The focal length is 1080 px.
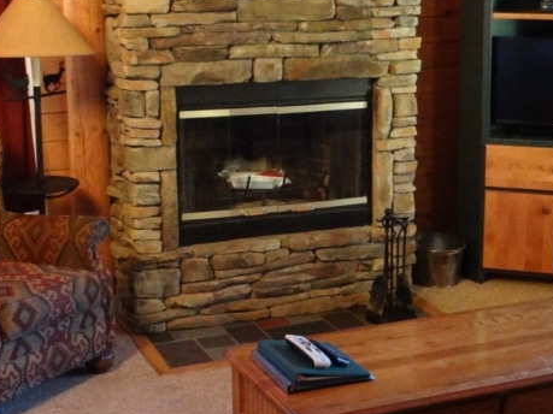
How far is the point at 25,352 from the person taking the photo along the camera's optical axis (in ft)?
12.6

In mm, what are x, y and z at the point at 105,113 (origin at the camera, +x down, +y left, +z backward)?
(-409, 741, -4777)

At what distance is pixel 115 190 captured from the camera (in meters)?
4.76

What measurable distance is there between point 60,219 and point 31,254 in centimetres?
18

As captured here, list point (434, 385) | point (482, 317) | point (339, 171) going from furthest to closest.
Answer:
point (339, 171) → point (482, 317) → point (434, 385)

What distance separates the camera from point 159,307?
4.63 metres

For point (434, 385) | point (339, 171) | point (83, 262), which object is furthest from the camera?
point (339, 171)

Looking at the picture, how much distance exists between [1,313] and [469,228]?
2.45 m

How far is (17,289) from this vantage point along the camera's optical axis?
3867mm

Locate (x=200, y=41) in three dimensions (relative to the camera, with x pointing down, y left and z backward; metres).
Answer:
(-0.68, 0.31, -4.46)

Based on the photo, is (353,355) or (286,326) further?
(286,326)

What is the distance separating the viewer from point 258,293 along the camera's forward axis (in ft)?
15.7

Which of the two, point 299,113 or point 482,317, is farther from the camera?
point 299,113

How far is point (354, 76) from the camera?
477cm

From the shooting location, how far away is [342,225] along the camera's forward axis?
4.93m

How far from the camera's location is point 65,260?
4.20 meters

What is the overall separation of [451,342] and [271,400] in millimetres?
611

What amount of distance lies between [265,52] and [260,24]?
0.12 meters

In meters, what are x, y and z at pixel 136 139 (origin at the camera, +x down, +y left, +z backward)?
(-0.28, 0.57, -4.48)

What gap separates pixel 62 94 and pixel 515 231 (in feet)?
7.28

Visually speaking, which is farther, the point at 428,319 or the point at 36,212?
the point at 36,212

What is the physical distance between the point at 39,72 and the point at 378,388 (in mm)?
2466

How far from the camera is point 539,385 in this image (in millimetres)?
2906
